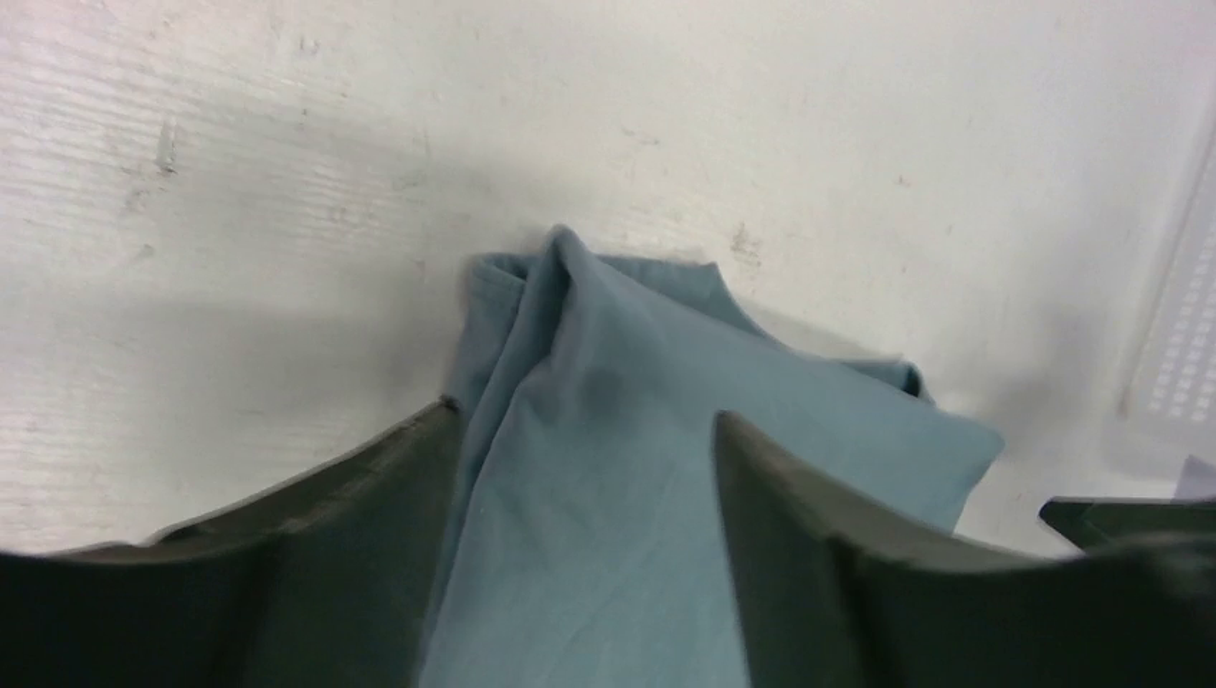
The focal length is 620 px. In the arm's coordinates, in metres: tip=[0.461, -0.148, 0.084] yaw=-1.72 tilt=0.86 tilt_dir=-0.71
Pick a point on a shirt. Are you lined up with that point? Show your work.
Shirt: at (644, 430)
Going straight down, the gripper lands at: (489, 372)
Error right in the picture ≈ 0.059 m
Error up in the picture ≈ -0.029 m
Picture right, in the arm's axes = (cos(yaw), sin(yaw)) = (cos(-1.72), sin(-1.72)) = (-0.149, -0.989)
Picture up, in the arm's axes = (-sin(yaw), cos(yaw)) = (0.989, -0.149)
Move = error right * picture right + error up * picture up = 0.059 * (-0.149, -0.989) + (-0.029) * (0.989, -0.149) = (-0.037, -0.054) m
New position = tip + move = (0.461, -0.148) + (-0.037, -0.054) = (0.424, -0.202) m
Length of the move = sqrt((-0.037)^2 + (-0.054)^2) = 0.065 m
Lined up (within 0.02 m)? 0.065 >= 0.02, so no
